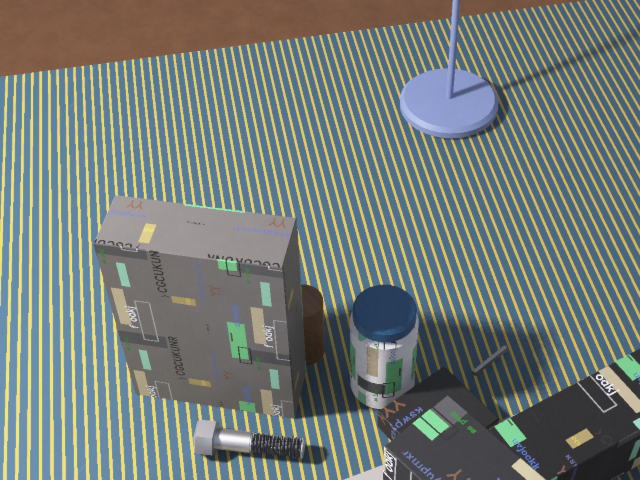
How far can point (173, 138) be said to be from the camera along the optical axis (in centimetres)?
128.5

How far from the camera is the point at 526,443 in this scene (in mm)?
903

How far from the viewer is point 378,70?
4.468ft

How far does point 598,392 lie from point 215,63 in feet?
2.276

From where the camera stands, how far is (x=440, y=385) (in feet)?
3.289

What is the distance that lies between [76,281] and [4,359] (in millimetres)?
117

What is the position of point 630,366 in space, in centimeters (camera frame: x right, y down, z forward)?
(28.2, 11.5, 95.3)

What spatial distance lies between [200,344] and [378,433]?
7.63 inches

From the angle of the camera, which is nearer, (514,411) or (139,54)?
(514,411)

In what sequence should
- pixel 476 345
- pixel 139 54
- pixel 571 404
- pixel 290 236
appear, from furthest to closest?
1. pixel 139 54
2. pixel 476 345
3. pixel 571 404
4. pixel 290 236

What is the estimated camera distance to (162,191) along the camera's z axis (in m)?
1.225

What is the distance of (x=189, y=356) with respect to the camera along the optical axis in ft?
3.178

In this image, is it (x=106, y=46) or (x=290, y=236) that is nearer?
(x=290, y=236)

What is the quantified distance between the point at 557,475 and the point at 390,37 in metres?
0.712

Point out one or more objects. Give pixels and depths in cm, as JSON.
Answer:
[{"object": "jar", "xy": [383, 344], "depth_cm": 93.9}]

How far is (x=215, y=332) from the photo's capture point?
93.2 cm

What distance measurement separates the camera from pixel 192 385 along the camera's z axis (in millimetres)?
1005

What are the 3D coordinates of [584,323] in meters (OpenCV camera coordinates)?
(0.272, 0.086, 1.082)
